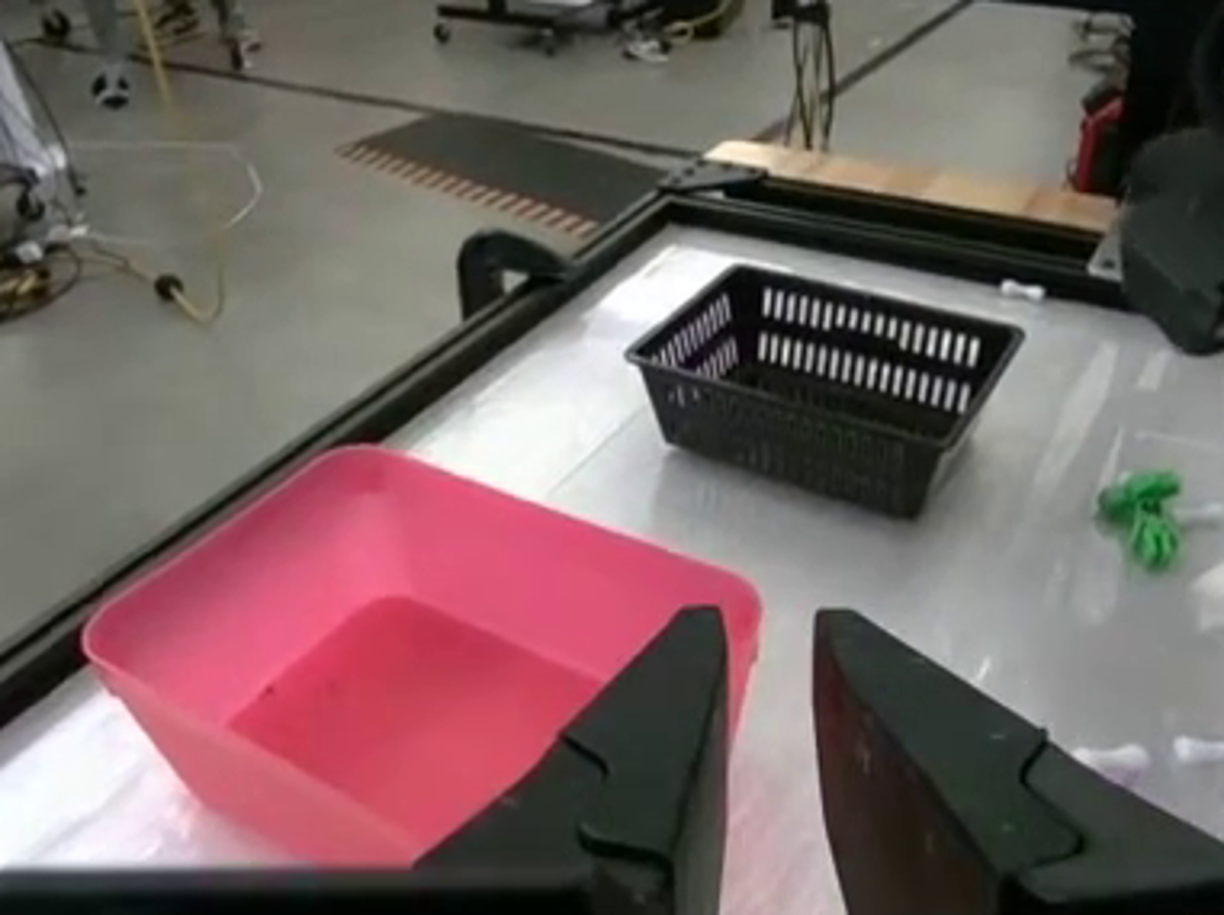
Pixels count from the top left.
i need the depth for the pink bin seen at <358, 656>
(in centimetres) About 39.6 centimetres.
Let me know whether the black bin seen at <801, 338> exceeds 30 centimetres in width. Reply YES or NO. NO
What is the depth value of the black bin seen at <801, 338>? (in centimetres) 53.9 centimetres from the camera.
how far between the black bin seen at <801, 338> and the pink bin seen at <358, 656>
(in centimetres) They're about 27.3 centimetres apart.
